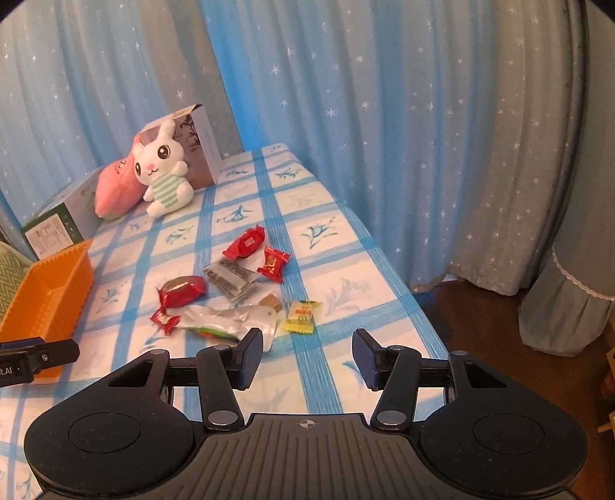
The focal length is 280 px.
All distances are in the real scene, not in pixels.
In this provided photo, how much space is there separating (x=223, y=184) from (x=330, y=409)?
0.534 metres

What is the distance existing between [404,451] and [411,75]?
86.4 cm

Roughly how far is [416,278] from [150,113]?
1.183 metres

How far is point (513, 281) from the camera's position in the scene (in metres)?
1.030

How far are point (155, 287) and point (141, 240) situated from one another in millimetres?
167

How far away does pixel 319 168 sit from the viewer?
0.822 m

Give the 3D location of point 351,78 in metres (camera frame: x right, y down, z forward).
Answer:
(0.120, -0.490, 0.630)

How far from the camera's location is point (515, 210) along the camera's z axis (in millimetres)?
860

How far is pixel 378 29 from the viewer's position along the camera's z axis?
51.7cm

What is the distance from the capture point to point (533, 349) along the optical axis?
88.8 cm

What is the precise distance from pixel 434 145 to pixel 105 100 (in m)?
1.050

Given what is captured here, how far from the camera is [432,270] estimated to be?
1142 mm

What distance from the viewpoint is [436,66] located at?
23.91 inches

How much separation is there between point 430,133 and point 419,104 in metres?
0.098

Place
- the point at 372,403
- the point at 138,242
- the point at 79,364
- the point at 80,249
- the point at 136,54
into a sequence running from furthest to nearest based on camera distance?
the point at 136,54, the point at 138,242, the point at 80,249, the point at 79,364, the point at 372,403

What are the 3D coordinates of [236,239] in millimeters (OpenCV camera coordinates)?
(-99, -38, 403)

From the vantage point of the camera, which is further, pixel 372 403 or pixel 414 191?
pixel 414 191

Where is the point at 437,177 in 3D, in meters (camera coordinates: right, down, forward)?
(0.437, -0.296, 0.852)

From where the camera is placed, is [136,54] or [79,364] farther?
[136,54]

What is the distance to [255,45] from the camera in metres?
0.598

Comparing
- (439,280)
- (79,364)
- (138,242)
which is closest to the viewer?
(79,364)

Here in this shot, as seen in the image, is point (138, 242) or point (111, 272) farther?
point (138, 242)

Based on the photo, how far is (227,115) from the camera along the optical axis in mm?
713
